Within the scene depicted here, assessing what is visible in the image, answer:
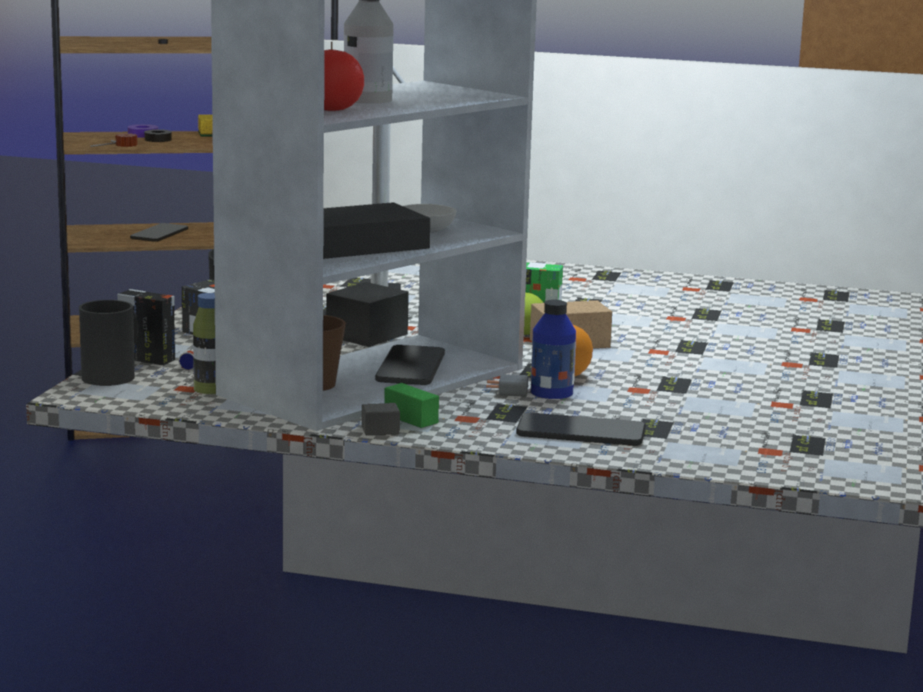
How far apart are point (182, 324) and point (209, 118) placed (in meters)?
1.576

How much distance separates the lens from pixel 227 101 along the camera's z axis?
7.089ft

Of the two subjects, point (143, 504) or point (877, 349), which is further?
point (143, 504)

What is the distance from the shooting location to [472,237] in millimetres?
2341

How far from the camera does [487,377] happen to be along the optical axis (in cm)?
238.5

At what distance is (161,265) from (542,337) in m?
3.496

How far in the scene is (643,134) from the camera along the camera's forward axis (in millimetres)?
2949

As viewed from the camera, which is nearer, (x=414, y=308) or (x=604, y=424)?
(x=604, y=424)

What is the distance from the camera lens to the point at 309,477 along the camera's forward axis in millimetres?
3278

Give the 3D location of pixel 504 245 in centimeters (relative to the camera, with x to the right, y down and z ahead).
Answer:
(6.0, -13.8, 240.1)

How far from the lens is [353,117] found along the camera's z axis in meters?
2.124

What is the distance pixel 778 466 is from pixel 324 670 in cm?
113.7

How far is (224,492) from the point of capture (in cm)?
373.0

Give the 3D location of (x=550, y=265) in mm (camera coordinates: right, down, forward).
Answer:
(134, -121, 2644)

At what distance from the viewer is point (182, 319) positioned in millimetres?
2559

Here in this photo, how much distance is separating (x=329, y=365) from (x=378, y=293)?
0.975 ft

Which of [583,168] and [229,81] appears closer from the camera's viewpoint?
[229,81]
